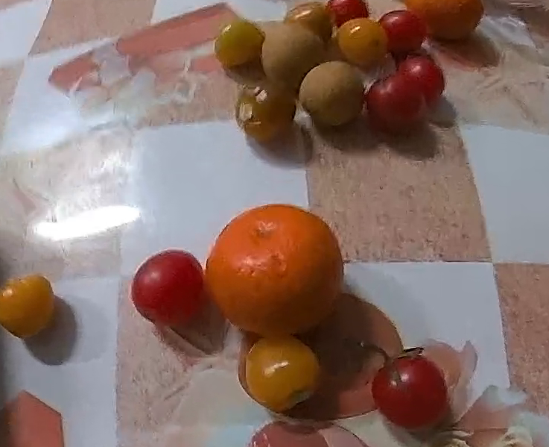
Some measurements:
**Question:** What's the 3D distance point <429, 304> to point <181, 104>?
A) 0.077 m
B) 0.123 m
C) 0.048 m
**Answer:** B) 0.123 m

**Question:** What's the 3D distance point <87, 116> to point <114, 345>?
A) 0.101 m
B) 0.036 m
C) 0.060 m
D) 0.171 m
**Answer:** A) 0.101 m

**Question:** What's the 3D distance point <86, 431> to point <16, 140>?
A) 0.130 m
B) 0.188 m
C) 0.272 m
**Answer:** A) 0.130 m

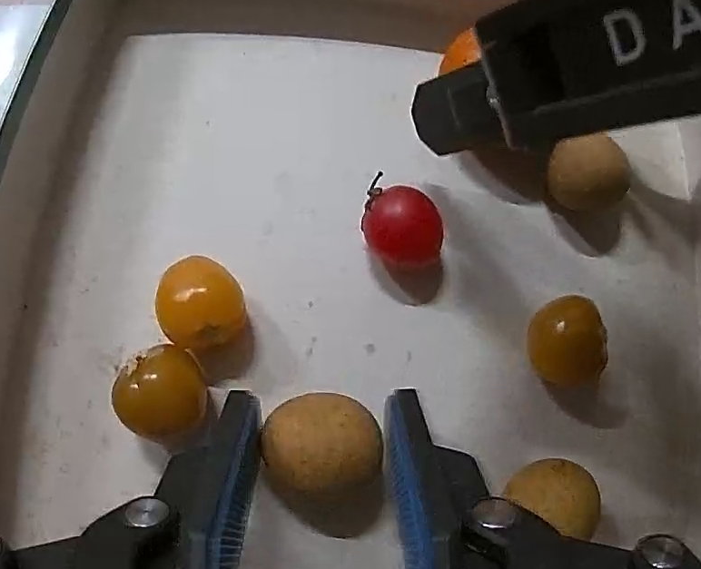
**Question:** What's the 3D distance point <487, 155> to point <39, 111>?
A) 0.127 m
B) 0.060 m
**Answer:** A) 0.127 m

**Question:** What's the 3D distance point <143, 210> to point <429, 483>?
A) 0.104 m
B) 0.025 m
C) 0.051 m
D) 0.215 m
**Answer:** A) 0.104 m

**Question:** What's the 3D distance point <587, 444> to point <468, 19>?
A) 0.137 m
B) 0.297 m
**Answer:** A) 0.137 m

